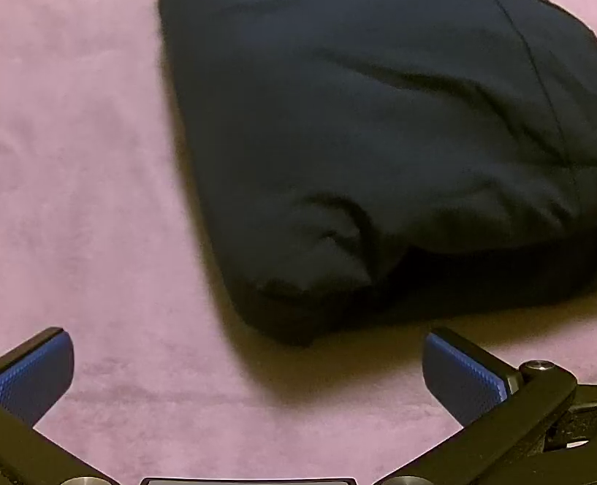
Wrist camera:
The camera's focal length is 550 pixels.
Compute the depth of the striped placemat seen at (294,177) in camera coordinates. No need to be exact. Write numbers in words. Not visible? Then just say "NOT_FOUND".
NOT_FOUND
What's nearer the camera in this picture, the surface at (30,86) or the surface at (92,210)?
The surface at (92,210).
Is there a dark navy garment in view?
Yes.
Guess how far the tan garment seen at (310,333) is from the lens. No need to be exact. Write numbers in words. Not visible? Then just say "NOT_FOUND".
NOT_FOUND
